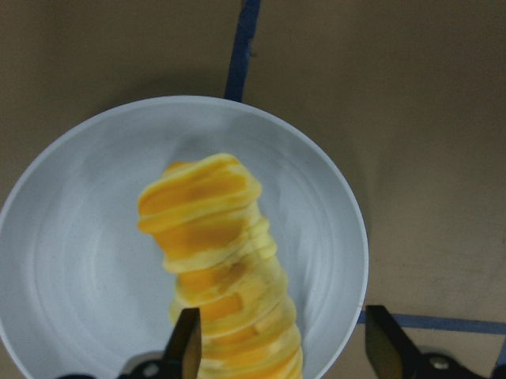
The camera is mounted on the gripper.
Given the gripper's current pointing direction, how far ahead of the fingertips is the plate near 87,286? 5.2 cm in the pointing direction.
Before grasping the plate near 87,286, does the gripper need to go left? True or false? true
